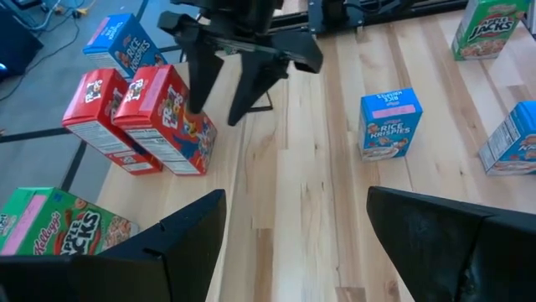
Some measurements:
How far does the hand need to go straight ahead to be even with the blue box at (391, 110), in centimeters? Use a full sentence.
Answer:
Along the tool axis, the blue box at (391, 110) sits beyond the tool tip by 26.7 centimeters.
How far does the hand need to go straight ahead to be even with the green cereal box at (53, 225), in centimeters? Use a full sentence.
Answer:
Along the tool axis, the green cereal box at (53, 225) sits beyond the tool tip by 9.6 centimeters.
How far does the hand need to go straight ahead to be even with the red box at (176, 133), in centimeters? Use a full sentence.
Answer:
Along the tool axis, the red box at (176, 133) sits beyond the tool tip by 18.5 centimeters.
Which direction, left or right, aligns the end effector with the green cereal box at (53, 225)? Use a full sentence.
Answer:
To line up with the green cereal box at (53, 225), the gripper must shift left.
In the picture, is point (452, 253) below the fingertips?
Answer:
Yes.
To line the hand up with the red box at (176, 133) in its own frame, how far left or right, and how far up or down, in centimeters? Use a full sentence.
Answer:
The gripper should go 11.2 centimeters to the left and 2.4 centimeters down.
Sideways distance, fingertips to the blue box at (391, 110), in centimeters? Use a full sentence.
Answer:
Compared with the fingertips, the blue box at (391, 110) sits off to the side by 15.2 centimeters to the right.
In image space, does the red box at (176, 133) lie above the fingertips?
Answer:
Yes.
